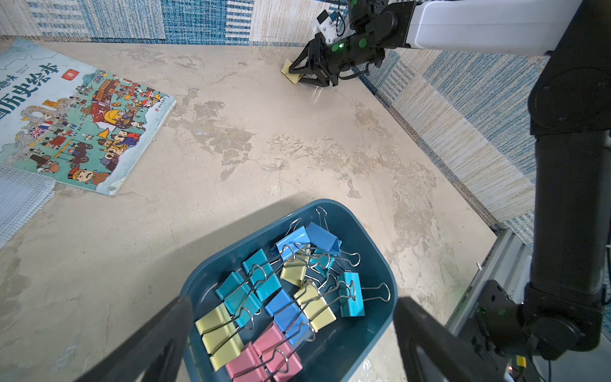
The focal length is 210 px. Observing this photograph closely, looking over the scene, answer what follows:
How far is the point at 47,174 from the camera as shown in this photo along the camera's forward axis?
0.256 metres

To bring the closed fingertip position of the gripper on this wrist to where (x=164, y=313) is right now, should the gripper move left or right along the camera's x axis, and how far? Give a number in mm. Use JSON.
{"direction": "left", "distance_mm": 48}

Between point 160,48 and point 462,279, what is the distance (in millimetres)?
728

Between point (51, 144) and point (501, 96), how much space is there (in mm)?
822

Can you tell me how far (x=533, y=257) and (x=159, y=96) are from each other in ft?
1.998

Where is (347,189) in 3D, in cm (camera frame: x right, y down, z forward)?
(10.3, 0.9, 42.3)

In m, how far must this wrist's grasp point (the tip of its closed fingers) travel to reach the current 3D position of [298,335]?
0.190

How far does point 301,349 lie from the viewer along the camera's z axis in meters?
0.258

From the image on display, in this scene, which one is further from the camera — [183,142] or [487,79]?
[487,79]

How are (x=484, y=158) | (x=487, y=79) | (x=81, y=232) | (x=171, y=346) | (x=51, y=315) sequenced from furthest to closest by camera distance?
(x=484, y=158)
(x=487, y=79)
(x=81, y=232)
(x=51, y=315)
(x=171, y=346)

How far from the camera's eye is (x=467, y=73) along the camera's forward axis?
1.702 ft

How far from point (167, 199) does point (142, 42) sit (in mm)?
365

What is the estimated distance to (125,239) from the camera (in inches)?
10.03

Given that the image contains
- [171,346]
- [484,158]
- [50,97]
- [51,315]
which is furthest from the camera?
[484,158]

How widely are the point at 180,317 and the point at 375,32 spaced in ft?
1.527

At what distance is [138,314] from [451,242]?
54.3 cm

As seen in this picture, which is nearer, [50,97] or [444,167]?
[50,97]

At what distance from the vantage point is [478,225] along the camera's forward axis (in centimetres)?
51.2

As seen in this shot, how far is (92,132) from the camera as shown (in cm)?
29.8

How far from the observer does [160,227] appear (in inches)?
10.80

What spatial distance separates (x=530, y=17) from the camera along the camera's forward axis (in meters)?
0.250

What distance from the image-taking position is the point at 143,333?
69mm

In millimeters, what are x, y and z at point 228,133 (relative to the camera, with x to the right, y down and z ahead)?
(-121, -87, 387)

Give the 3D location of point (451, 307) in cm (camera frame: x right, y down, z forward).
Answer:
(26.9, 19.7, 36.9)

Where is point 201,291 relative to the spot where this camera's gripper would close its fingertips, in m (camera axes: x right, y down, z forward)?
(-0.107, 0.062, 0.148)

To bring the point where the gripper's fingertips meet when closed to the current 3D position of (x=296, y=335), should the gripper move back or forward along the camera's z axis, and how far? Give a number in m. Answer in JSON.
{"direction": "forward", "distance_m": 0.152}

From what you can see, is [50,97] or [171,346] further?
[50,97]
